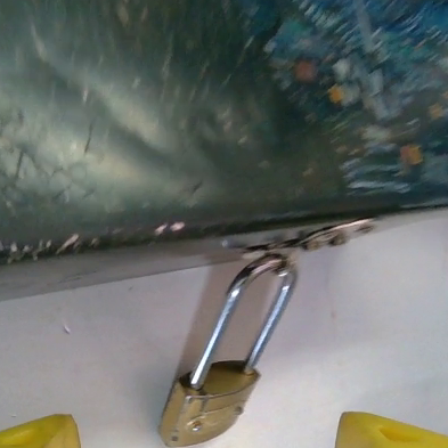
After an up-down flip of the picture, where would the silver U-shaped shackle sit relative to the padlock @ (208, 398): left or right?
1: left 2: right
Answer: 2
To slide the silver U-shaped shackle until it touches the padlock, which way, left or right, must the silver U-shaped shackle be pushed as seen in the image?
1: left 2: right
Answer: 1
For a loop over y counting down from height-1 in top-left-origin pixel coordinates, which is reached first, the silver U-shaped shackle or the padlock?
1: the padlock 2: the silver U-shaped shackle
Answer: 1
